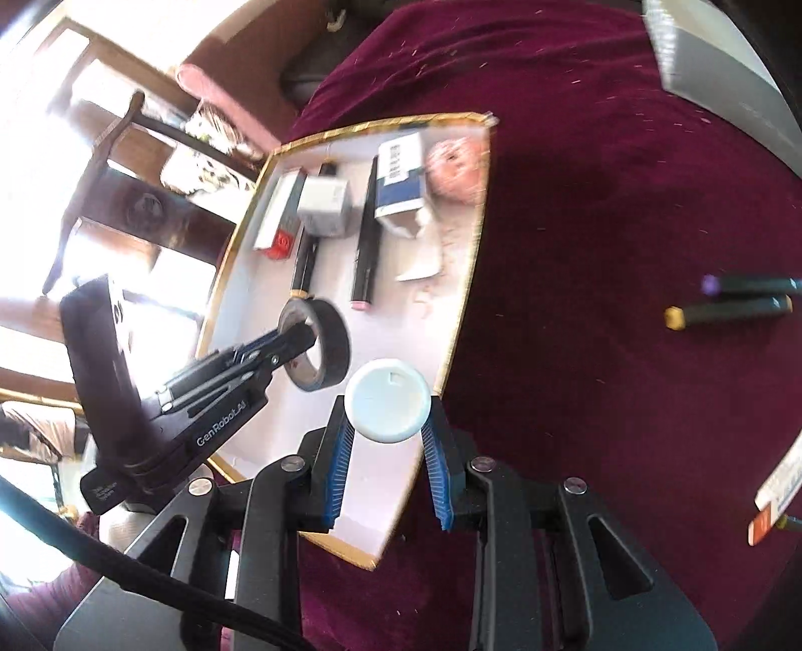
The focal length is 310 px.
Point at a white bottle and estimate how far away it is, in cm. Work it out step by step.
Location: (388, 406)
Endpoints: (344, 401), (431, 401)
Apparent span = 431 - 344 = 87 px
Physical span ≈ 3.0 cm
Depth = focal length × physical span / apparent span = 310 × 3.0 / 87 = 10.7 cm
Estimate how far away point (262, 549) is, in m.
0.045
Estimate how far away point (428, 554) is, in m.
0.165
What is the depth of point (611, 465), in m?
0.131
